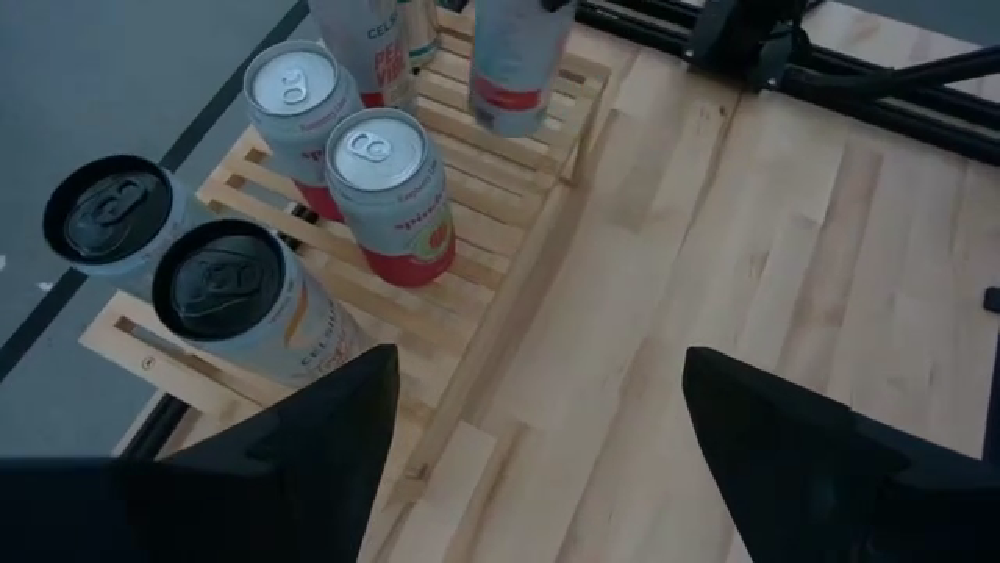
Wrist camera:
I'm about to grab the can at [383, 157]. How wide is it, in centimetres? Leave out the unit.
5.9
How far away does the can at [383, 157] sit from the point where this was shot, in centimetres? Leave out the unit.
26.7
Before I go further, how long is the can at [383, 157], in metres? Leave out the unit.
0.118
